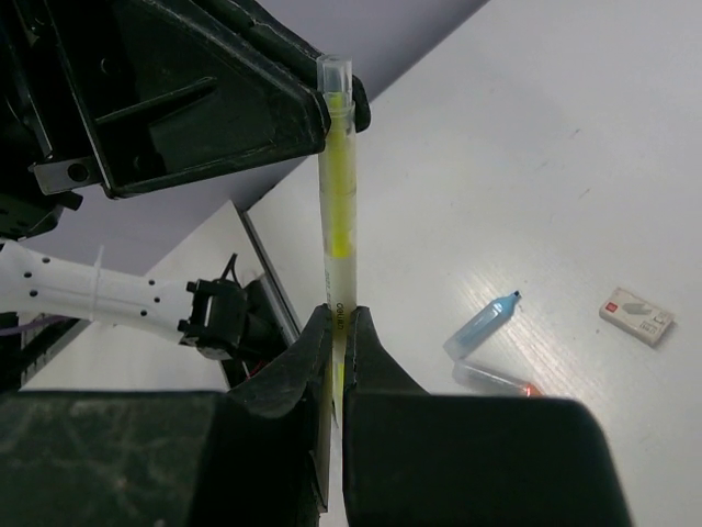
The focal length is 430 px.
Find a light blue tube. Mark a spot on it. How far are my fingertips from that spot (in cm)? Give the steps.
Where the fingertips would meet: pixel (343, 315), depth ~ 14.9 cm
Light blue tube: pixel (496, 313), depth ~ 47.0 cm
Forward = object depth - fingertip depth = 47.0 - 14.9 = 32.1 cm
Right of the fingertips ~ 15.4 cm
Down from the fingertips ~ 3.9 cm
Straight-line distance = sqrt(forward**2 + right**2 + down**2) = sqrt(32.1**2 + 15.4**2 + 3.9**2) = 35.8 cm
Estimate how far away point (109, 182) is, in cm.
13.7
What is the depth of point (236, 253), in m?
0.711
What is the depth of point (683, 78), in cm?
49.0
